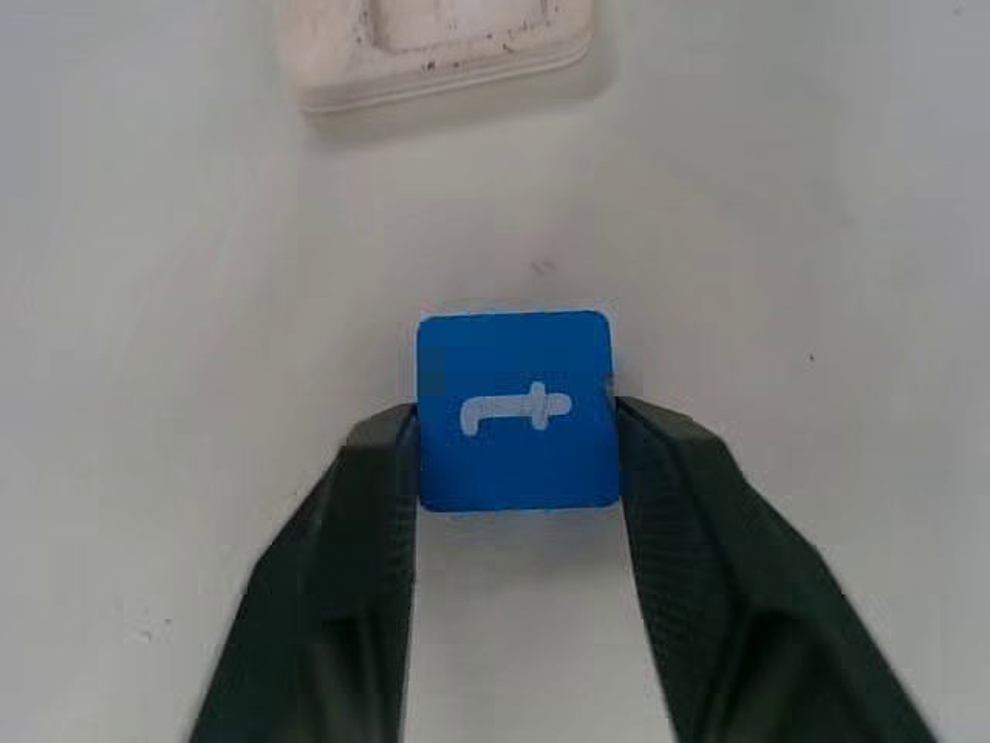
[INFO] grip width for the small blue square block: 30 mm
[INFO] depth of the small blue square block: 98 mm
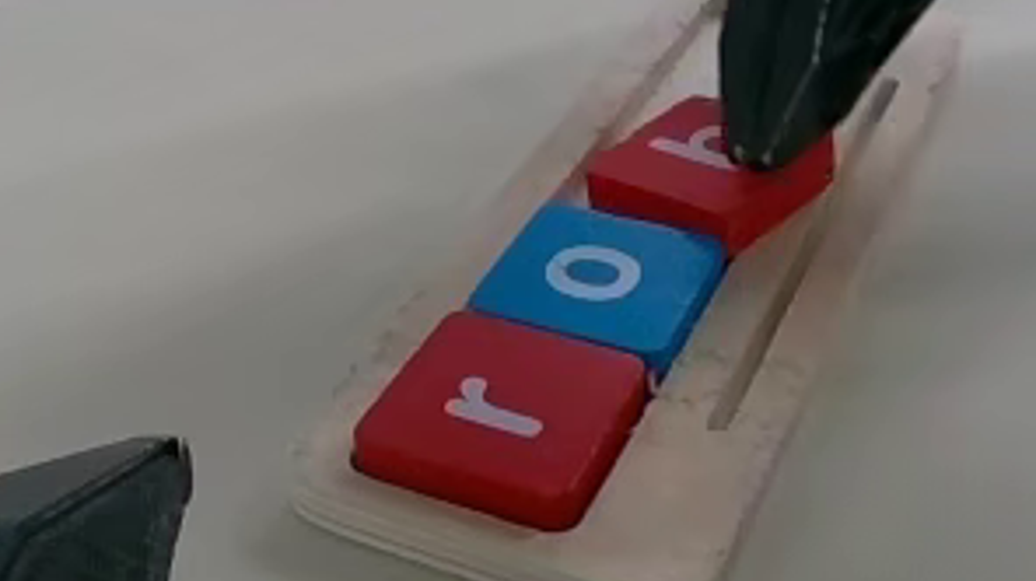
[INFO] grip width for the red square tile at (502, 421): 35 mm
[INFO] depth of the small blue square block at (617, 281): 215 mm
